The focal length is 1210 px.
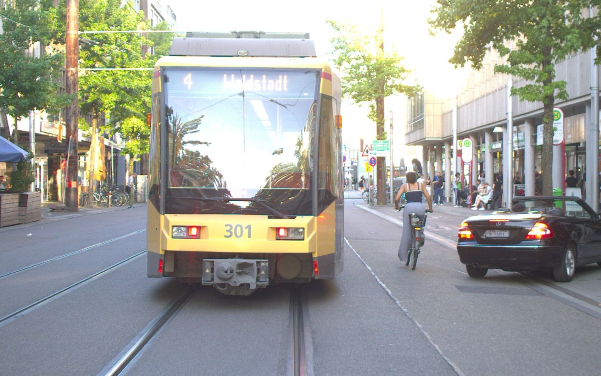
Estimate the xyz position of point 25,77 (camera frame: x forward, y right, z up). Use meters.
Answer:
(42.70, -9.69, 3.85)

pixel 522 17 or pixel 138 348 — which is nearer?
pixel 138 348

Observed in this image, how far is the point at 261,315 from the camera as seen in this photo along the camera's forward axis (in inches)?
529

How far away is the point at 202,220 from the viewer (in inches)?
544

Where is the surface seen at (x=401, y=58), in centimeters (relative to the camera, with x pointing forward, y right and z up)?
(7039, 583, 741)

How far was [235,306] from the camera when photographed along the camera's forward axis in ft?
47.1

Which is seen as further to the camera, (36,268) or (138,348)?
(36,268)

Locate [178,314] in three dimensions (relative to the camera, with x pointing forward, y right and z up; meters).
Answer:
(13.43, -1.35, -1.39)

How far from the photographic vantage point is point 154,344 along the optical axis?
37.2 feet

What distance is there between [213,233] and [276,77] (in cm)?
208

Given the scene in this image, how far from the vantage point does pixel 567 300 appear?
1659cm

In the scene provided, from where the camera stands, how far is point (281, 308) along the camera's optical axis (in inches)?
556

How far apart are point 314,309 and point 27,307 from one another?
3.40 metres

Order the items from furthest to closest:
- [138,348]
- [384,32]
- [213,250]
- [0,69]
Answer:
[384,32]
[0,69]
[213,250]
[138,348]

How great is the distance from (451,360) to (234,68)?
5.28 meters

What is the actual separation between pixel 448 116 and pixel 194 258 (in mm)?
60422

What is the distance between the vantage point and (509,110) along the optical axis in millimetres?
53523

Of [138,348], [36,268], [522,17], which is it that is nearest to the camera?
[138,348]

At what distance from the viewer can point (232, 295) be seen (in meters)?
13.8

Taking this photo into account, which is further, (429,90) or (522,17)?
(429,90)

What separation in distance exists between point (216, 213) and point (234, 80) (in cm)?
167

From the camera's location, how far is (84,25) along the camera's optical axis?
50.3m

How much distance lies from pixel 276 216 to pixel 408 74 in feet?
192
